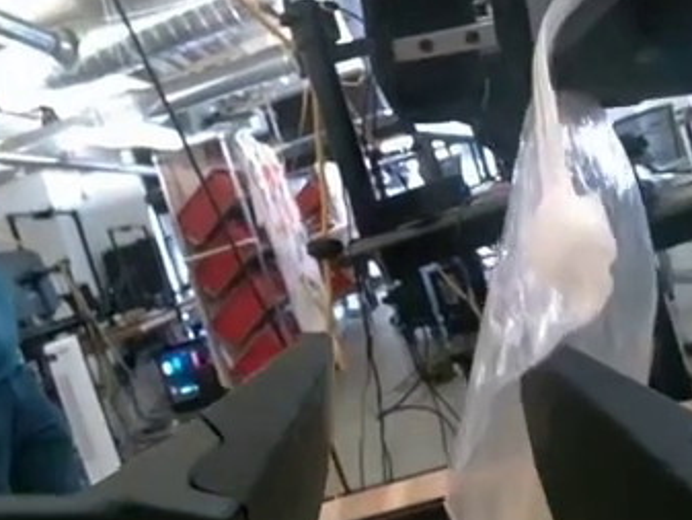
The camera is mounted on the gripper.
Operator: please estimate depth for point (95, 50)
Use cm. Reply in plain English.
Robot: Maybe 469 centimeters.
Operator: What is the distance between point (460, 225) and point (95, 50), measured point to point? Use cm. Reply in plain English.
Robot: Roughly 442 centimeters in a straight line.
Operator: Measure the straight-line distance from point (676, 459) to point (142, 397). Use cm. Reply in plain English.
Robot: Best guess: 457 centimeters.
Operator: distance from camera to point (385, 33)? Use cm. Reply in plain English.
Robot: Looks like 27 centimeters.
